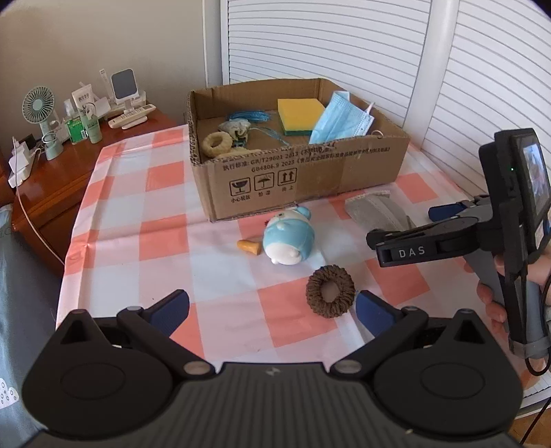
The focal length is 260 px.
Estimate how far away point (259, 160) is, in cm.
22.3
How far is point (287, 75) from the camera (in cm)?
64.3
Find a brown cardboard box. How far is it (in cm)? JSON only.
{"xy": [280, 176], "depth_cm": 24.6}
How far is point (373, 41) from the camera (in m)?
0.402
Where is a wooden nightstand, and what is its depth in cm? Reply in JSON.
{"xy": [54, 189], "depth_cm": 39.5}
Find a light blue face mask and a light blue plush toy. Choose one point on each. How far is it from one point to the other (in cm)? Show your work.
Light blue face mask: pixel (341, 120), depth ≈ 28.4 cm
Light blue plush toy: pixel (288, 241), depth ≈ 20.7 cm
Difference across the image ≈ 15.9 cm
Depth difference = 28.4 − 20.7 = 7.7 cm
Total distance = √(difference across the image² + depth difference²) = √(15.9² + 7.7²) = 17.7 cm
